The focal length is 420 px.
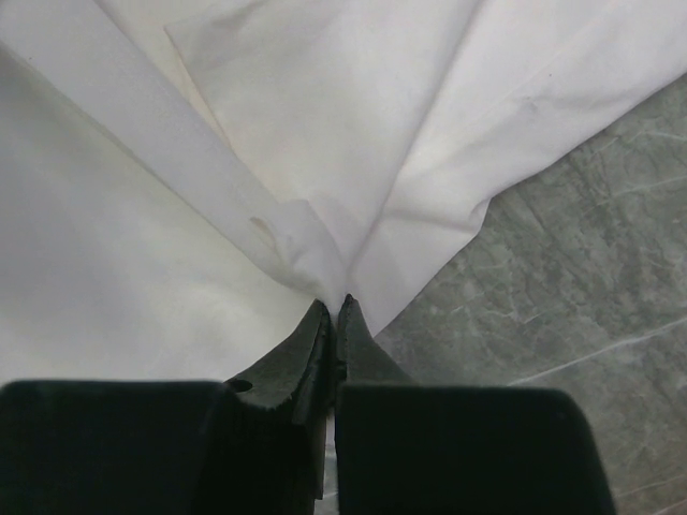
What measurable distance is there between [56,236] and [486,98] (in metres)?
0.18

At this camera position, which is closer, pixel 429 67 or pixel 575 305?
pixel 429 67

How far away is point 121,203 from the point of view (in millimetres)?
162

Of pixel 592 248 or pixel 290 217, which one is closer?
pixel 290 217

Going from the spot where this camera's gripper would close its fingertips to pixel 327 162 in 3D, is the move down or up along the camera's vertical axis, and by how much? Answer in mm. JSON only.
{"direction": "up", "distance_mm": 55}

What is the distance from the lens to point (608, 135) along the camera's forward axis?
0.19 m

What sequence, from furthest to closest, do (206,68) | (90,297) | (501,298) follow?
(501,298), (90,297), (206,68)

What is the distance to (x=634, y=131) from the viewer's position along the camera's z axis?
0.19 metres

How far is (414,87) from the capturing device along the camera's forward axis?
0.526ft

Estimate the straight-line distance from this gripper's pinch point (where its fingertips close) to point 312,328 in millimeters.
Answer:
38

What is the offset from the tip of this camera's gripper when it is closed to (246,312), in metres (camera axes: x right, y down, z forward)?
(-0.040, 0.006, 0.031)

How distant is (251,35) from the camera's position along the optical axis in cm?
15.2

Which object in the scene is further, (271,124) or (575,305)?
(575,305)

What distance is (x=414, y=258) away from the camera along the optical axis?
0.605ft

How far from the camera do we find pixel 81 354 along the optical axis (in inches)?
7.04

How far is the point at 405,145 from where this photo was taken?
0.17 metres

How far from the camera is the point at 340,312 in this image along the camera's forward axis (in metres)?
0.13

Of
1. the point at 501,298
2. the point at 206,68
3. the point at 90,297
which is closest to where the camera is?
the point at 206,68

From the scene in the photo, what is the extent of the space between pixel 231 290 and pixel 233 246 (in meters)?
0.02

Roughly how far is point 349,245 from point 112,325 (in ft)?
0.35

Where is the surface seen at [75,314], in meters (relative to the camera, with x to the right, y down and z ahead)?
(-0.115, 0.025, 0.174)

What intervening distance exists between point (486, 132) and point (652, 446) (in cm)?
20.2

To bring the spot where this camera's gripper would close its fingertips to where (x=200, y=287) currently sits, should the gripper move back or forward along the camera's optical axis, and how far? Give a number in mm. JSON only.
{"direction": "forward", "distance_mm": 27}

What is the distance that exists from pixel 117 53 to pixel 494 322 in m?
0.19

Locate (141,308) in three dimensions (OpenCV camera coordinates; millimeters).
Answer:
(-89, 22, 177)

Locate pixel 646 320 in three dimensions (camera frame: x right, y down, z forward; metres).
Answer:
(0.150, 0.033, 0.214)

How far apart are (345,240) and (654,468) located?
0.22 m
